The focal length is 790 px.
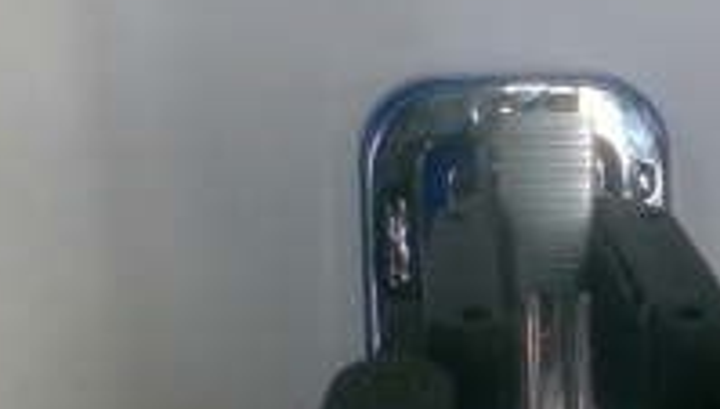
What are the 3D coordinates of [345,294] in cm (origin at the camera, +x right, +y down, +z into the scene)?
(-0.2, 1.7, 15.3)

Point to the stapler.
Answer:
[519, 135]

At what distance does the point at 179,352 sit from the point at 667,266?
0.106m

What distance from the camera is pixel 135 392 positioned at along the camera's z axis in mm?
159

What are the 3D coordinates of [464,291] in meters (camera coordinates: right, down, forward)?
(0.011, 0.009, 0.079)

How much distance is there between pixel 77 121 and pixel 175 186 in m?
0.023

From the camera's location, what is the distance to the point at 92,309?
160 millimetres

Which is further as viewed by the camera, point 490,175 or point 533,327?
point 490,175

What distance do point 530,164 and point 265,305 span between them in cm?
7.5

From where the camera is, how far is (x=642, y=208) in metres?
0.093

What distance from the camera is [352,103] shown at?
15.4 cm

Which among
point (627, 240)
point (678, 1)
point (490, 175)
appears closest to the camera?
point (627, 240)

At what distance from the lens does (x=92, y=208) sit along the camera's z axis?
16.1cm

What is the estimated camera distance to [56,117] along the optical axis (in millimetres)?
162

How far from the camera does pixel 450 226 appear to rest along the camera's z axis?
94mm

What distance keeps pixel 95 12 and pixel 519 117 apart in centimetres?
9.8

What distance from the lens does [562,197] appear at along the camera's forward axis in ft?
0.311

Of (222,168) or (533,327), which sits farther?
(222,168)
